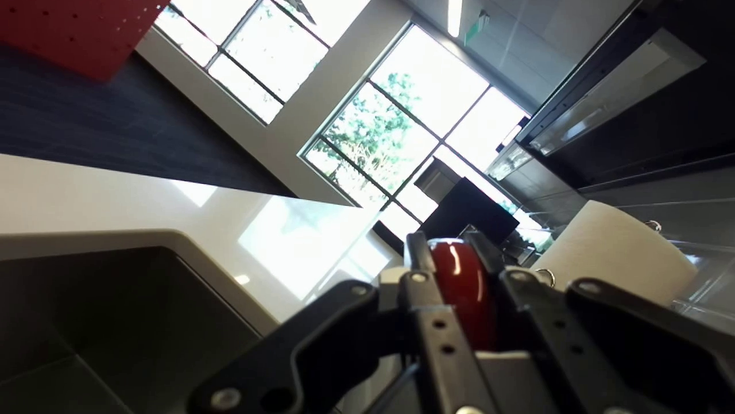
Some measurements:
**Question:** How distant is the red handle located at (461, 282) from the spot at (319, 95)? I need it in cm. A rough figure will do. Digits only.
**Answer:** 469

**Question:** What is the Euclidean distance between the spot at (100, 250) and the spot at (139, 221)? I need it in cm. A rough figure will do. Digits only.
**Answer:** 4

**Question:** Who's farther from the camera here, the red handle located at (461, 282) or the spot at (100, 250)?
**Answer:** spot at (100, 250)

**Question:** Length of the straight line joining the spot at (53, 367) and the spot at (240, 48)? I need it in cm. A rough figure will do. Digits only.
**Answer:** 491

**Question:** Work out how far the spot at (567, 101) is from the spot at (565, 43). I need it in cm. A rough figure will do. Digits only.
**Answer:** 163

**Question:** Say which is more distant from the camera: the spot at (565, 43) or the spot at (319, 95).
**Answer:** spot at (319, 95)

